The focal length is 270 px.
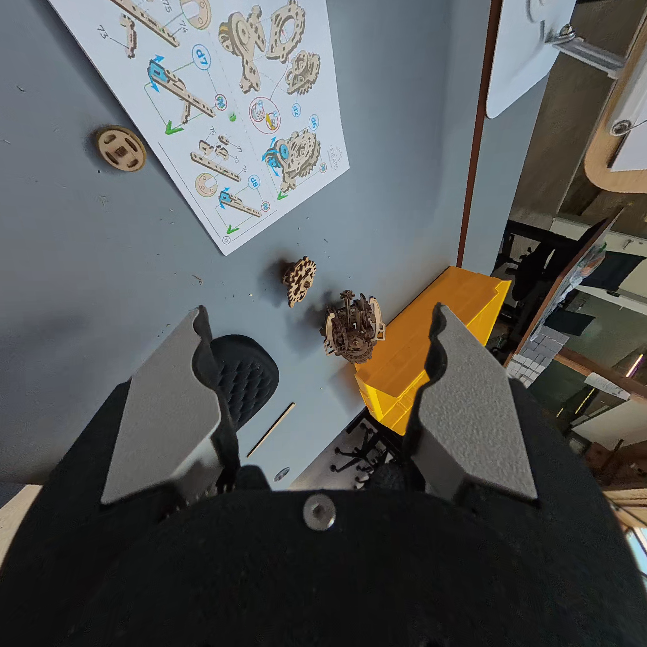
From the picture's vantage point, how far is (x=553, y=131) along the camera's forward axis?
7.765 feet

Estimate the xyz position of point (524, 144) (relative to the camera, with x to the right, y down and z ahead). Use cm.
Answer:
(33.4, -29.7, 45.0)

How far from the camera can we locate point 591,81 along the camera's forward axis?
2326mm

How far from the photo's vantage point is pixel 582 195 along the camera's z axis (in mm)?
3704

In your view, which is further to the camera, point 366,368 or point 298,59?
point 366,368

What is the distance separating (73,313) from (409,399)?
0.554 m

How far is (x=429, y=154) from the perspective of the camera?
0.313 metres

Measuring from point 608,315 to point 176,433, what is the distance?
21.086 ft

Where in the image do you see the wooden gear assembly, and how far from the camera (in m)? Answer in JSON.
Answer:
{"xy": [353, 331], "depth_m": 0.345}

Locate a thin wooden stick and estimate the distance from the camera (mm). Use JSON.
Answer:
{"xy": [271, 429], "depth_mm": 402}

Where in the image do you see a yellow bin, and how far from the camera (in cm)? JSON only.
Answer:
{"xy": [403, 344], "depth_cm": 43.7}

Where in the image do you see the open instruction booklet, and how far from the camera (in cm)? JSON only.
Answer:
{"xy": [217, 105], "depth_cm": 16.3}

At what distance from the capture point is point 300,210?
9.54 inches

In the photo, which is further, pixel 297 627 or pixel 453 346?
pixel 453 346

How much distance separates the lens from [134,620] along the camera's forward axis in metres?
0.039

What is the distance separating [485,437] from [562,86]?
324.4 centimetres

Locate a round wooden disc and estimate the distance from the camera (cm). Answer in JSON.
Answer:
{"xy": [121, 149], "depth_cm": 14.1}

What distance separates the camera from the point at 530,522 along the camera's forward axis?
52 mm

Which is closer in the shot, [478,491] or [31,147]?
[478,491]

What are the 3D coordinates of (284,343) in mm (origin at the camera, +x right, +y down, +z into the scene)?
(-47, 24, 324)

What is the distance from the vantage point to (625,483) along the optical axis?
4.823 m

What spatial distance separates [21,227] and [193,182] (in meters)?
0.091
